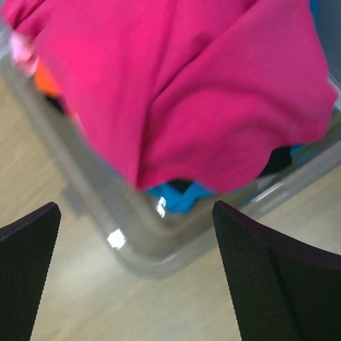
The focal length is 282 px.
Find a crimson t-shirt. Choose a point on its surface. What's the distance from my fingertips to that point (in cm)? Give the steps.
Where the fingertips would meet: pixel (135, 209), depth ≈ 14.9 cm
Crimson t-shirt: pixel (200, 92), depth ≈ 18.4 cm
Forward = object depth − fingertip depth = 18.4 − 14.9 = 3.5 cm
Right of the fingertips ≈ 4.2 cm
Down from the fingertips ≈ -7.1 cm
Total distance = √(forward² + right² + down²) = √(3.5² + 4.2² + (-7.1)²) = 9.0 cm
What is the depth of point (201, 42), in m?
0.169
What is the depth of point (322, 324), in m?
0.061
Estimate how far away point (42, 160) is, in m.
0.387
